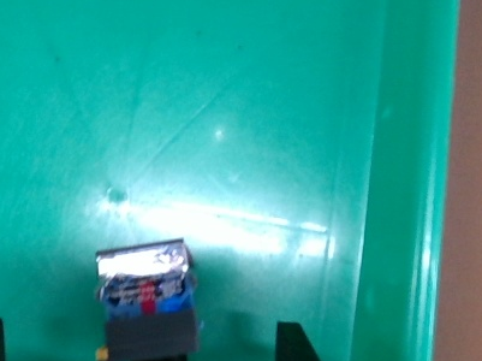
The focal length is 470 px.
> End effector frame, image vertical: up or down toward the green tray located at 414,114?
up
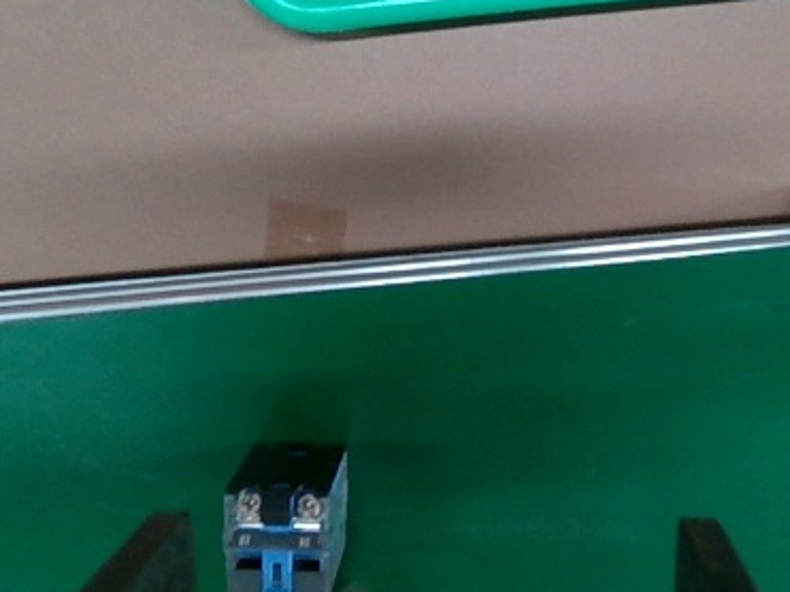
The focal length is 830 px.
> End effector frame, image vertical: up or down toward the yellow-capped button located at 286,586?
down
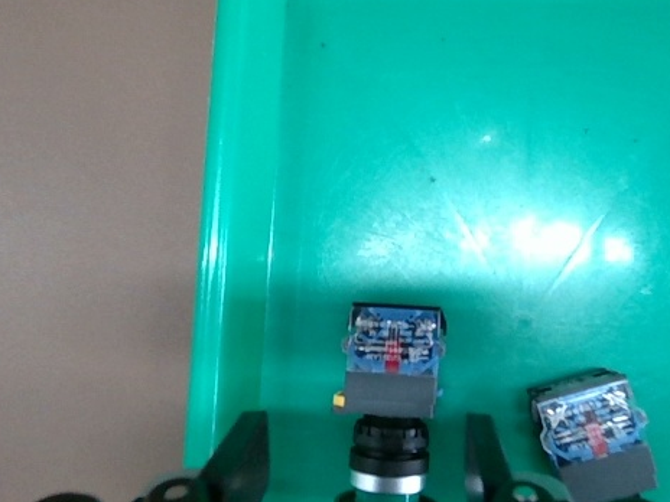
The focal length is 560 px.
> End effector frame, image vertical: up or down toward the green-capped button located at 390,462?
down
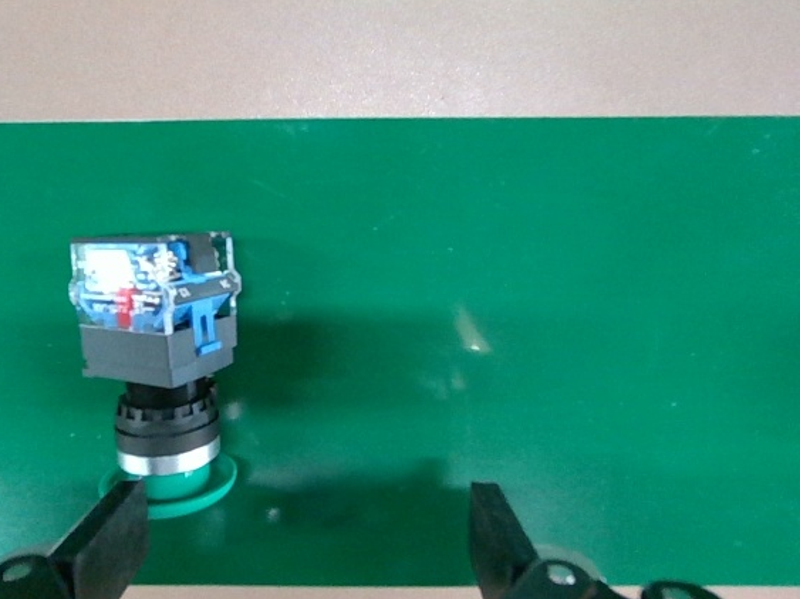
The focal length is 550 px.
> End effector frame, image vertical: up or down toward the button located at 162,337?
up
